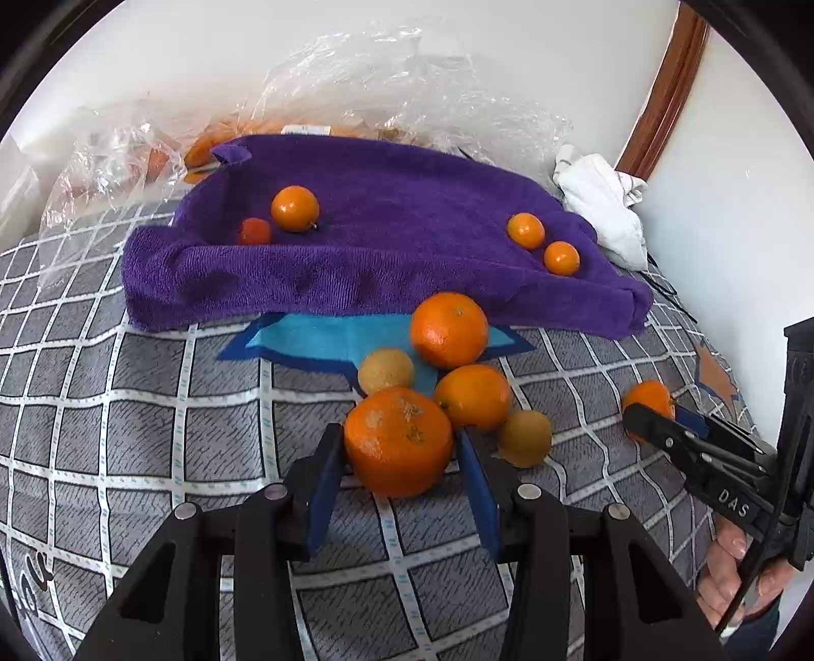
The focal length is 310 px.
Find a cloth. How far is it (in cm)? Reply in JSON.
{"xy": [411, 221], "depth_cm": 23.2}
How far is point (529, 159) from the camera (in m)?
0.374
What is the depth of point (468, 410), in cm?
12.2
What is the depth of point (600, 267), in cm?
23.4
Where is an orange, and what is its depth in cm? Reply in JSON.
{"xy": [397, 434], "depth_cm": 10.0}
